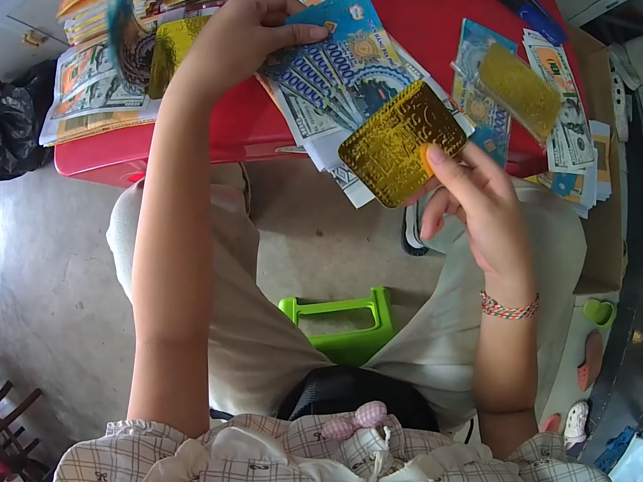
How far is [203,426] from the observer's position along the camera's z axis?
20.6 centimetres

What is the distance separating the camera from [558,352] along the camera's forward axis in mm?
796

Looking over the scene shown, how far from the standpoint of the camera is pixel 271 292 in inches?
30.85

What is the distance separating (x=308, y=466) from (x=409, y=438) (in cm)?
9.6

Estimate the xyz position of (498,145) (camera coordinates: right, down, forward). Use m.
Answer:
(0.164, -0.094, 0.246)

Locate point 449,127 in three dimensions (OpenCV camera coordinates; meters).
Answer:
(0.106, -0.097, 0.231)

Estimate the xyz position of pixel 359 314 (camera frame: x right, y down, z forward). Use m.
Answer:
(0.098, 0.186, 0.769)

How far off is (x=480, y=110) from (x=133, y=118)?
0.318 metres

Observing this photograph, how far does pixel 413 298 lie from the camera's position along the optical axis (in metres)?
0.768

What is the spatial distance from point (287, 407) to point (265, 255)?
0.471 meters

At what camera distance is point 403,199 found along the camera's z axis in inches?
9.51

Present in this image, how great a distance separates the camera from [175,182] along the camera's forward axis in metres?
0.200

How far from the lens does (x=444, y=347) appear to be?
0.354 m

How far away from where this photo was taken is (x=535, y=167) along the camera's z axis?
1.137 feet

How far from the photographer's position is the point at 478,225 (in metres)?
0.209

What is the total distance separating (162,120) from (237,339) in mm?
233

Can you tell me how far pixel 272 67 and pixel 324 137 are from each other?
79mm

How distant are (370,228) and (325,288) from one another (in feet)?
0.615
